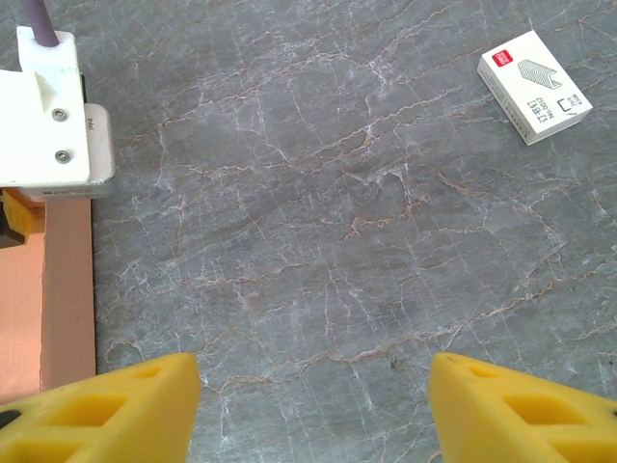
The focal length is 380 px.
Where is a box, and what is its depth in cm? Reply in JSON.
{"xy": [541, 100], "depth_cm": 19.3}
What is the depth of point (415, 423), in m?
0.183
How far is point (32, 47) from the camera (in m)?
0.156
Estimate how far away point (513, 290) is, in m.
0.189
